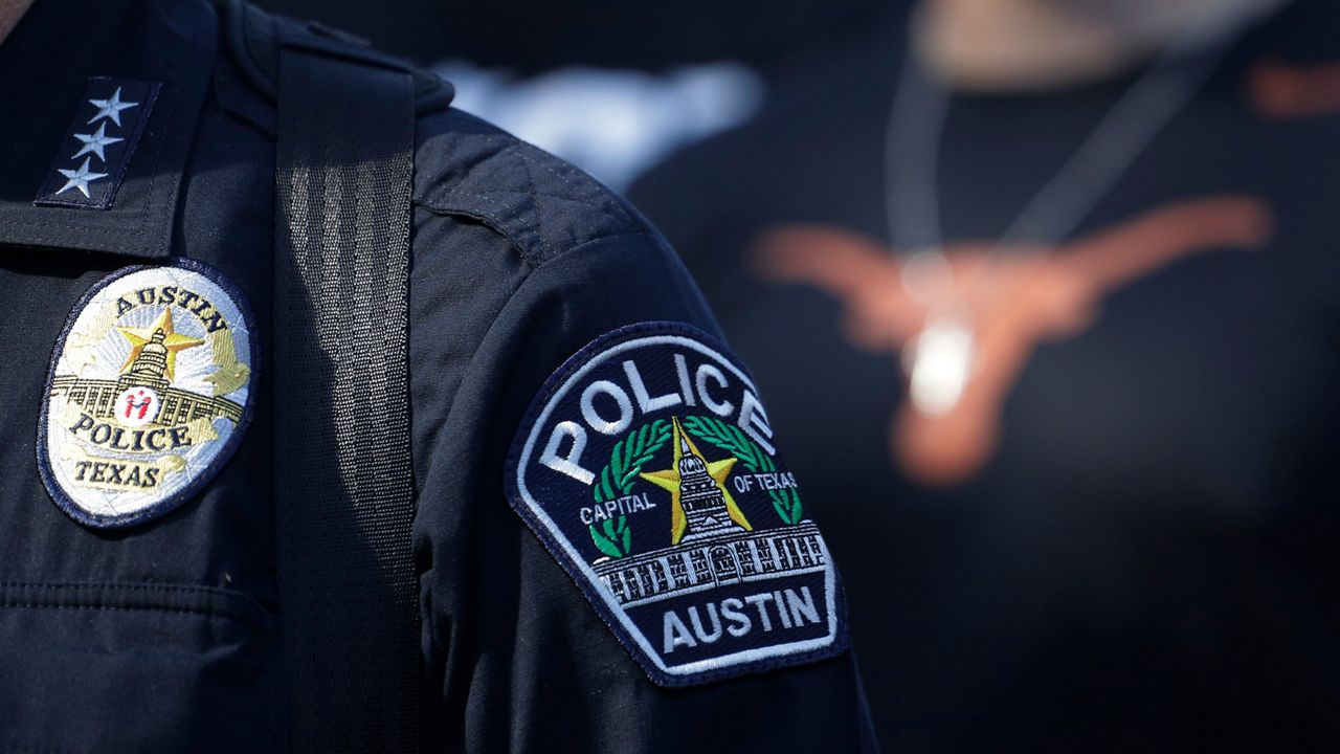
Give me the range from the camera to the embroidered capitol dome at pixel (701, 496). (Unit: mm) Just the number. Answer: 650
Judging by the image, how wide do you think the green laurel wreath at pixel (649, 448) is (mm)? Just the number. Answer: 55
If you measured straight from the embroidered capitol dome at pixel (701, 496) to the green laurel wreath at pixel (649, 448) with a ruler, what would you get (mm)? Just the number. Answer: 22
